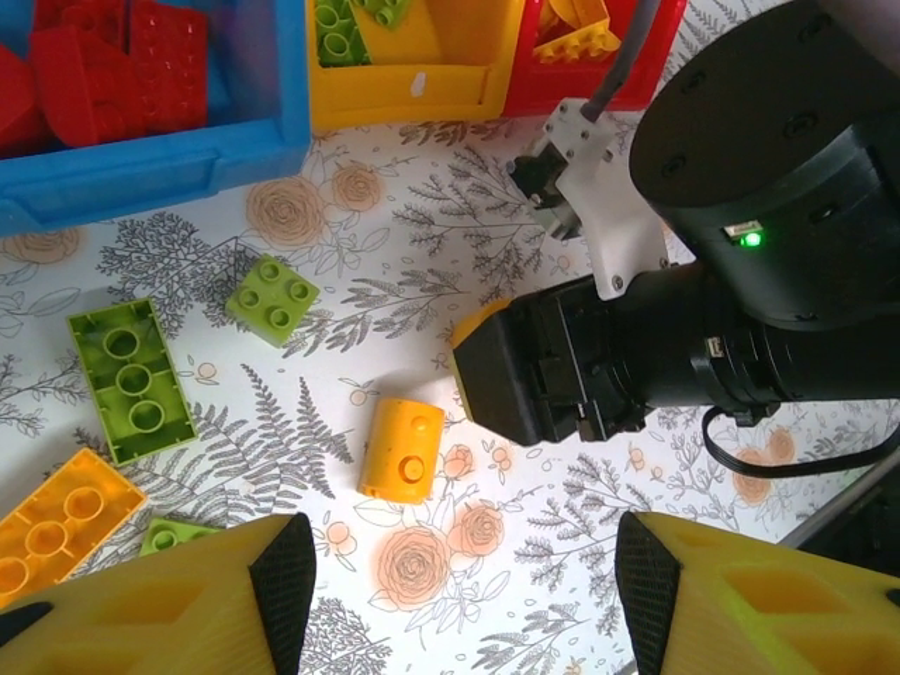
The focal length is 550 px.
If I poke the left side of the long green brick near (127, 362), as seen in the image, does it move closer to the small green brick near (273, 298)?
Yes
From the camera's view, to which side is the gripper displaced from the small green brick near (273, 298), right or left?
Right
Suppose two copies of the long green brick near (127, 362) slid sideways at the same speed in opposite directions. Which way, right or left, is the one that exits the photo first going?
Left
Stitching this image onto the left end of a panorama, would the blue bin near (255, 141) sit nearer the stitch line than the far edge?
No
